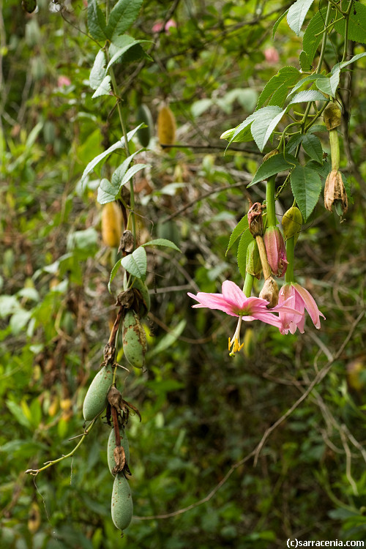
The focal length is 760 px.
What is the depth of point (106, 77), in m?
0.914
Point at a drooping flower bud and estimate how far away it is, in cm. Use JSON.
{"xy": [275, 251], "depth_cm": 74.2}
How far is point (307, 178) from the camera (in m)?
0.749
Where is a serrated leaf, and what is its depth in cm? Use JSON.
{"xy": [106, 154], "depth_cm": 87.0}
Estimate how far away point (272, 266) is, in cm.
74.7
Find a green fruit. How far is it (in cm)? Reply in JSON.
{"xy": [133, 340], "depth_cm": 80.2}
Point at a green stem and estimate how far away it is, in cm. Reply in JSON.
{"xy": [271, 201], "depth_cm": 74.4}
